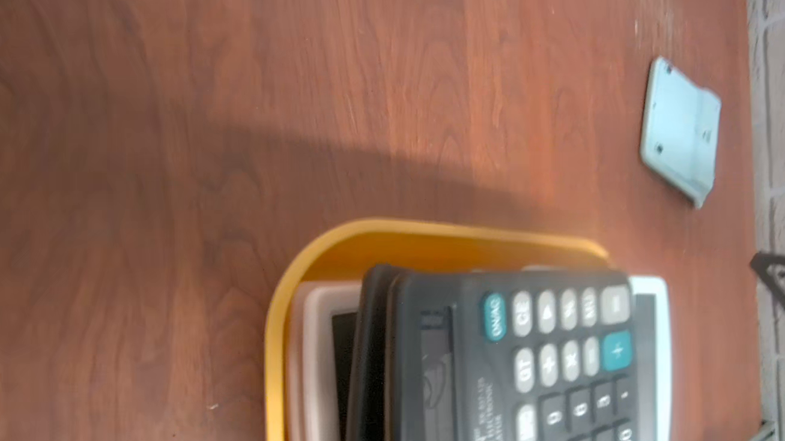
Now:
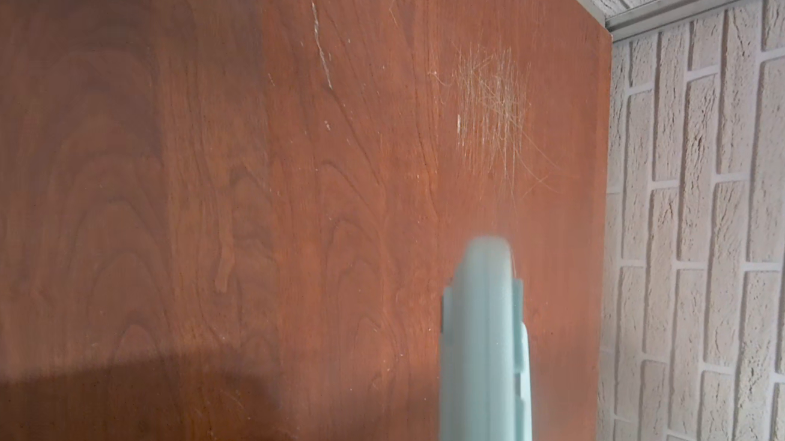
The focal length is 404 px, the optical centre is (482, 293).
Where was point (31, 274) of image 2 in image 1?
[402, 79]
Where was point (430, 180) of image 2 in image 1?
[619, 73]
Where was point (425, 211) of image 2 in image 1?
[616, 99]
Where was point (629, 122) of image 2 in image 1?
[767, 52]
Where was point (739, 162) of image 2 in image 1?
out of view
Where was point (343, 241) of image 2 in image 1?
[565, 109]
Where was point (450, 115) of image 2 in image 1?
[629, 20]
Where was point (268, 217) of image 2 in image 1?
[520, 75]
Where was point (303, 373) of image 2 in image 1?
[544, 214]
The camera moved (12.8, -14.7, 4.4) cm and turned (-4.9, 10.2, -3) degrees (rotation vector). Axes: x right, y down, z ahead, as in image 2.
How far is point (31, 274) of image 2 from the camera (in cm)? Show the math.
Same point in image 1: (402, 79)
Lens distortion: small, but non-square pixels can throw off triangulation
Depth by eye ≈ 19.5 cm
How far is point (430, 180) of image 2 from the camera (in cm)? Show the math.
Same point in image 1: (619, 73)
Lens distortion: small, but non-square pixels can throw off triangulation
Depth by eye ≈ 37.8 cm
